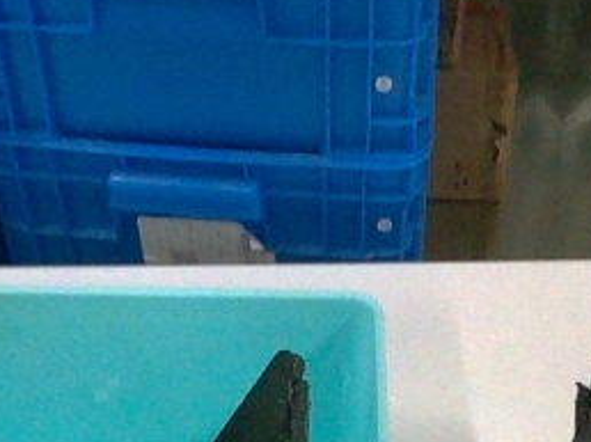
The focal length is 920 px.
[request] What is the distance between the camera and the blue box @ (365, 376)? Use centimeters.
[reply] 37.9 cm.
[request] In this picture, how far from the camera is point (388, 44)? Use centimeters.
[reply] 55.7 cm.
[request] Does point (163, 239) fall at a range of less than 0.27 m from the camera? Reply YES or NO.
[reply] NO.
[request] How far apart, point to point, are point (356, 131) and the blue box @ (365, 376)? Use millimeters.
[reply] 244 mm.
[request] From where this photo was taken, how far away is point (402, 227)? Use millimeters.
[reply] 628 mm.
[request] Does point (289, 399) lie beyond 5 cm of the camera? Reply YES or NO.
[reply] YES.
